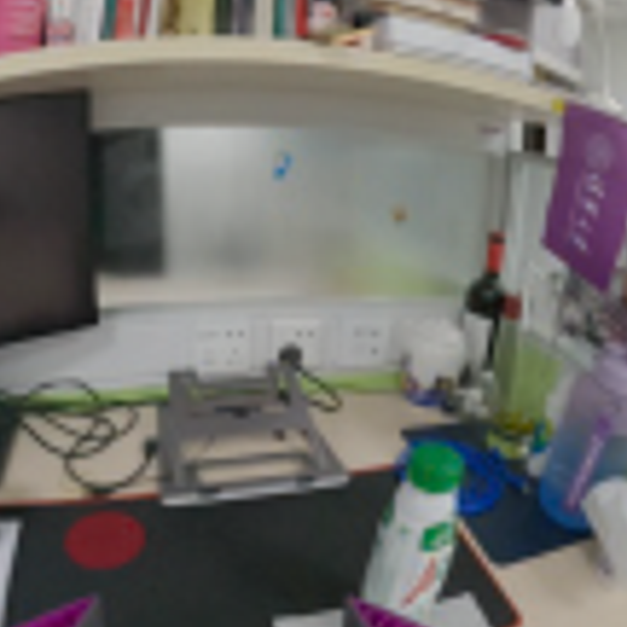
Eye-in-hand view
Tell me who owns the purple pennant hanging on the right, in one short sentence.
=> I can't tell from the photo who owns it.
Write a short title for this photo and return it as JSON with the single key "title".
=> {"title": "Cluttered Desk Beneath a Bookshelf"}
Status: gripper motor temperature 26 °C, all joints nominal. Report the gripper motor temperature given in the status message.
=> 26 °C
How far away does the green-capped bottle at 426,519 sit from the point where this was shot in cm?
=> I'd estimate 33 centimetres.
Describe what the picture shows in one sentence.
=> A desk under a shelf of books holds a grey metal stand, tangled black cables, a dark mat and several bottles, with a dark screen on the left and a purple pennant on the right.
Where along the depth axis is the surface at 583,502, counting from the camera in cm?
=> It's 49 centimetres away.
